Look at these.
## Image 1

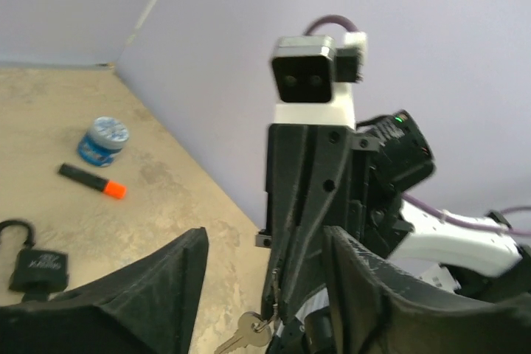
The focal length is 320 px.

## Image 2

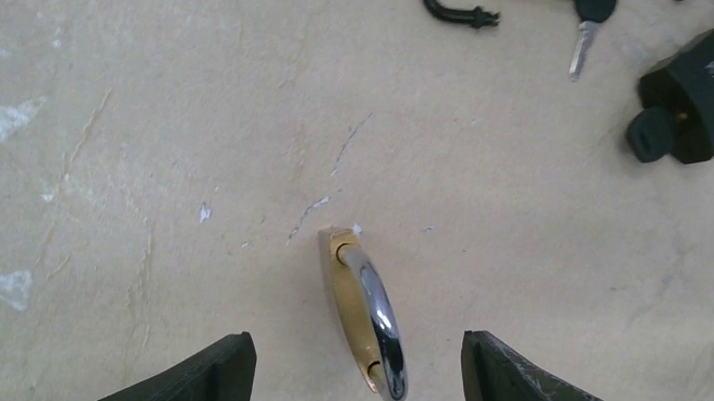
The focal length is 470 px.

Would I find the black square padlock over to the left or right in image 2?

right

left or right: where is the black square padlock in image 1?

left

